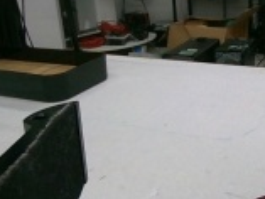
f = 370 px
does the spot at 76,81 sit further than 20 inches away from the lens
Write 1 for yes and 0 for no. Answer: 0
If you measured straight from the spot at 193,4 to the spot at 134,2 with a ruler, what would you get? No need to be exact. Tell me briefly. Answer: About 23 inches, straight-line.
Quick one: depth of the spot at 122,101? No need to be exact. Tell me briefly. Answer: Approximately 15 inches.
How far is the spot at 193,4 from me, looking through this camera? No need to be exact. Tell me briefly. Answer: Approximately 132 inches.
